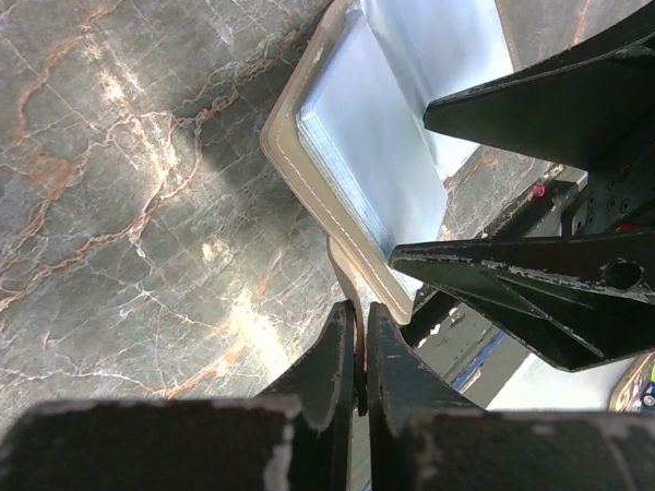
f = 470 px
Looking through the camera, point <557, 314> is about 0.150 meters away.
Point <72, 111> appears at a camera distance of 0.134 meters.
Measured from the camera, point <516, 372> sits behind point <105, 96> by 0.229 meters.
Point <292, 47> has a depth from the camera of 0.168 meters.
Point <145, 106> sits 0.144 meters from the camera.
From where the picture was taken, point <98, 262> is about 0.149 meters away.
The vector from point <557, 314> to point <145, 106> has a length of 0.144 meters.
